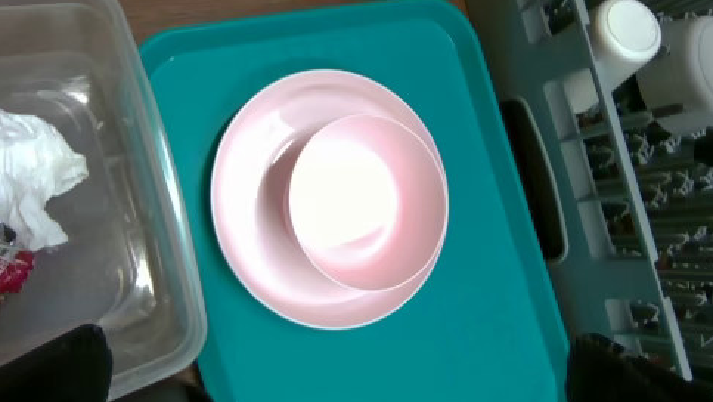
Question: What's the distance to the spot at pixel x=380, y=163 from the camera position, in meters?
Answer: 0.38

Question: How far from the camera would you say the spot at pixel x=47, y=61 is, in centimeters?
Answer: 27

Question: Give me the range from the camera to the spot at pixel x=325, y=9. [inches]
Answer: 14

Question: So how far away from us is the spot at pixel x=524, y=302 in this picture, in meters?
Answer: 0.44

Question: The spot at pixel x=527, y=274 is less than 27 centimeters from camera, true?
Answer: No

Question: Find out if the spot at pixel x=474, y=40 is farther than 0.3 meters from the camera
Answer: Yes

